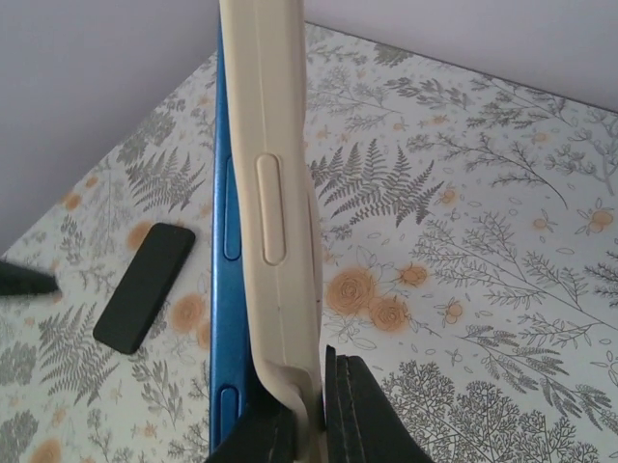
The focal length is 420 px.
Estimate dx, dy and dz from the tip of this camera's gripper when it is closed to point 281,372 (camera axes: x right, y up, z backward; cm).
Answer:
(-0.7, 1.0, 2.4)

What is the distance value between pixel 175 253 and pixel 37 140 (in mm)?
344

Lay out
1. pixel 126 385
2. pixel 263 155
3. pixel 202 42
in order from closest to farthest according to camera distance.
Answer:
pixel 263 155 < pixel 126 385 < pixel 202 42

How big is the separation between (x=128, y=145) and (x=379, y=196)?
422mm

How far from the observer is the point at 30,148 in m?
0.616

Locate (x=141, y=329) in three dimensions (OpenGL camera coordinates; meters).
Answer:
(-0.173, -0.101, -0.427)

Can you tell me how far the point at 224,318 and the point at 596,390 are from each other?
284mm

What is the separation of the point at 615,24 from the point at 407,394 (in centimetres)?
31.2

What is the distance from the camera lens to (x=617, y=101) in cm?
34.9

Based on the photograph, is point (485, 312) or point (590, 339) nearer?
point (590, 339)

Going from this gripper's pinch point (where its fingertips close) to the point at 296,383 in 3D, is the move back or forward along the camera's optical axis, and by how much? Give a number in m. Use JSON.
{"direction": "back", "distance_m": 0.023}

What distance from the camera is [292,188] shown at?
0.223 feet

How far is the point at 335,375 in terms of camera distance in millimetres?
81

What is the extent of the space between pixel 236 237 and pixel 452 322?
277 millimetres

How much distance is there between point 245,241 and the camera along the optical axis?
2.73 inches

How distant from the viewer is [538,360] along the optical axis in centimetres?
28.2

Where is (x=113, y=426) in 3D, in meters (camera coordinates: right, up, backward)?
(-0.185, -0.185, -0.388)

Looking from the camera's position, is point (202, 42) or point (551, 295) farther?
point (202, 42)

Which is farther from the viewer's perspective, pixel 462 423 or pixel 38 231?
pixel 38 231

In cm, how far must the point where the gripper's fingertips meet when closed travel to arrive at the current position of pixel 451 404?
23.4

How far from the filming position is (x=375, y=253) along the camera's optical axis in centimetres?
37.3

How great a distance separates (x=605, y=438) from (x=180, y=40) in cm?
72.5

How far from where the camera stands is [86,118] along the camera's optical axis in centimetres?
64.5

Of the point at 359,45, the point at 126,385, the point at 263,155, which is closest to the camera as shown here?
the point at 263,155

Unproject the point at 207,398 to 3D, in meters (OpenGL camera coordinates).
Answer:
(-0.093, -0.153, -0.376)

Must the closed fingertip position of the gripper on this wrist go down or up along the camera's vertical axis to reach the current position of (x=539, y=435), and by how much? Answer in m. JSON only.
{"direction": "down", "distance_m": 0.096}

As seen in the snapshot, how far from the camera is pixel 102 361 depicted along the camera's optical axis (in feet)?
1.422
